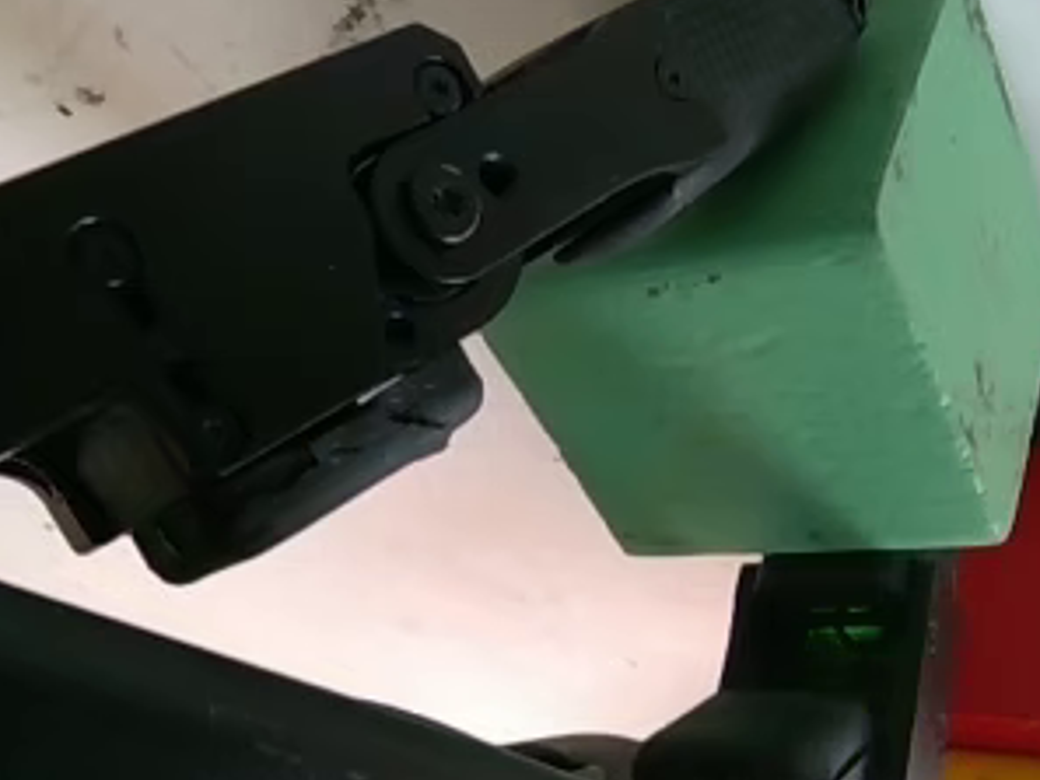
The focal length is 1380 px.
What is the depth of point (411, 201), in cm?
9.3
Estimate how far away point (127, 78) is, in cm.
20.4
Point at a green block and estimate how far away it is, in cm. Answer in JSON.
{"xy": [803, 369], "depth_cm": 12.7}
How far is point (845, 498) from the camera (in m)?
0.140
